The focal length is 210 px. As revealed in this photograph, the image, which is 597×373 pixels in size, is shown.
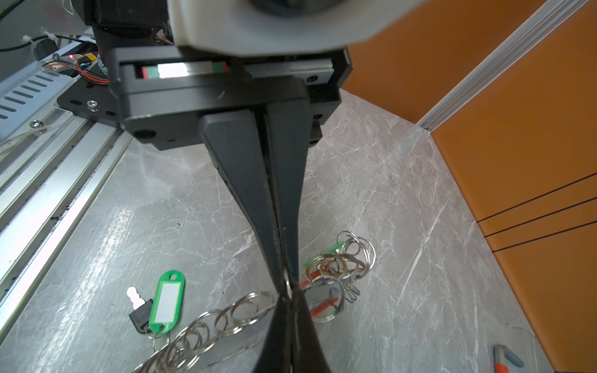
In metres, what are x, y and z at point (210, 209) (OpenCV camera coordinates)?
(-0.097, 0.033, 0.254)

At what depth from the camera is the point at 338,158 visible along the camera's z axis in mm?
410

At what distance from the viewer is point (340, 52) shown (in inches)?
3.94

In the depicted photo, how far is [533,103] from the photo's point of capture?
19.47 inches

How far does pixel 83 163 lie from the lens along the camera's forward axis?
0.225m

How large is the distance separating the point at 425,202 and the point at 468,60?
0.434 metres

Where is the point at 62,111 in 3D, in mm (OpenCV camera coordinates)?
(-264, -74, 242)

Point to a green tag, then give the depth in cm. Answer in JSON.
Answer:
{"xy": [168, 301], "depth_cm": 19.0}

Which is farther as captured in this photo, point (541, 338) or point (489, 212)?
point (489, 212)

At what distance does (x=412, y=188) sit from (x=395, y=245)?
169 millimetres

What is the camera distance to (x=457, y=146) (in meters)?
0.633

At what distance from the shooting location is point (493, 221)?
0.510 metres

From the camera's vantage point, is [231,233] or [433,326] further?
[433,326]

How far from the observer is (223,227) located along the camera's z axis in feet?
0.815

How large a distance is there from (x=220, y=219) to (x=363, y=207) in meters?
0.239

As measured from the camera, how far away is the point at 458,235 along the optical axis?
442 mm

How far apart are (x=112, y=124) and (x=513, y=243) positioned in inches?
30.32

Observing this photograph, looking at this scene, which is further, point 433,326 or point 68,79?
point 433,326
